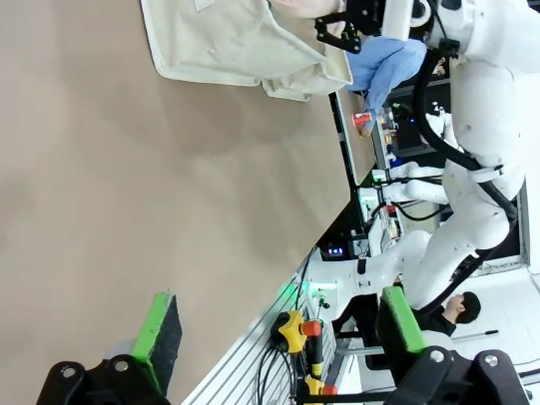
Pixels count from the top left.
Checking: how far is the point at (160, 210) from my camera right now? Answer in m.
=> 0.340 metres
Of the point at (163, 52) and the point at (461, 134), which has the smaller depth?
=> the point at (163, 52)
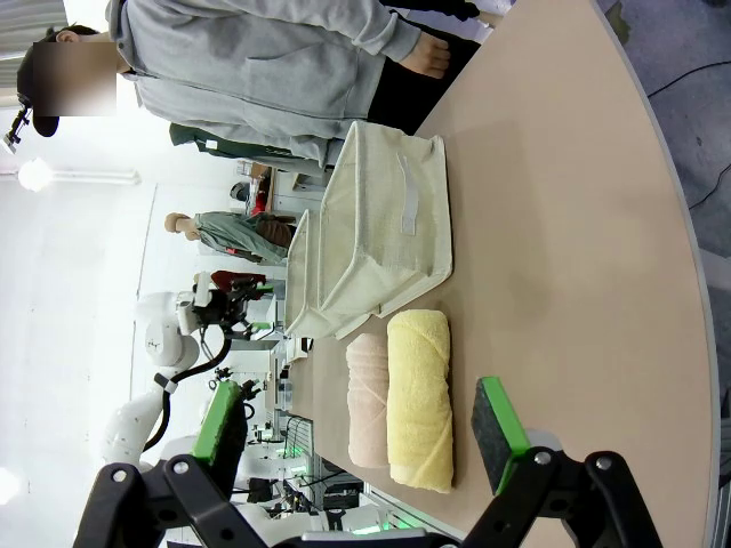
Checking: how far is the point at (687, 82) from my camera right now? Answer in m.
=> 0.877 metres
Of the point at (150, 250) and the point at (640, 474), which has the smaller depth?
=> the point at (640, 474)
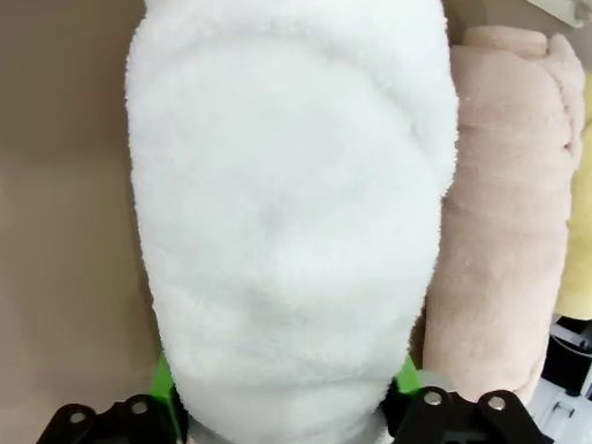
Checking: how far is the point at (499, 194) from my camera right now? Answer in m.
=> 0.172 metres
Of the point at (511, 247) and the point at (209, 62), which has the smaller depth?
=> the point at (209, 62)
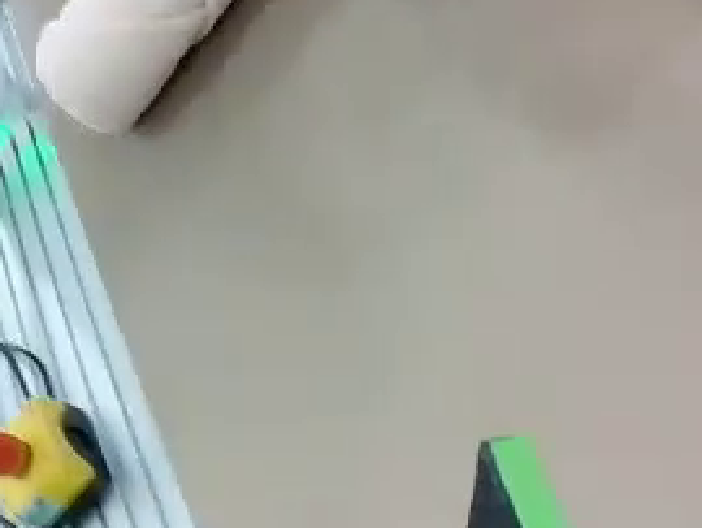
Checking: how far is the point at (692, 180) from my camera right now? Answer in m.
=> 0.330 metres
